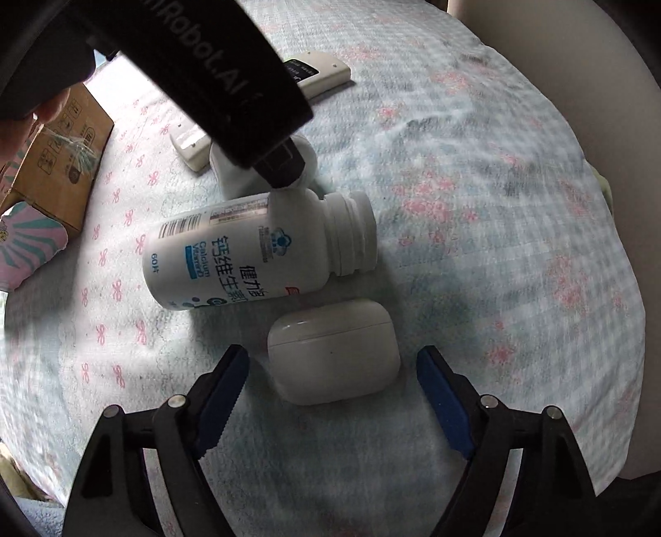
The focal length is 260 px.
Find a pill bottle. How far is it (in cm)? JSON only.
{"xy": [255, 252], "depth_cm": 9.5}
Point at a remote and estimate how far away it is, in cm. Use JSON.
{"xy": [317, 70], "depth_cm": 14.5}
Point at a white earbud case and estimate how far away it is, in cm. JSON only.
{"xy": [333, 350], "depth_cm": 10.4}
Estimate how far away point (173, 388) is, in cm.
11.1
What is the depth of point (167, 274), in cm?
9.7
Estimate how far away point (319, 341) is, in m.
0.10
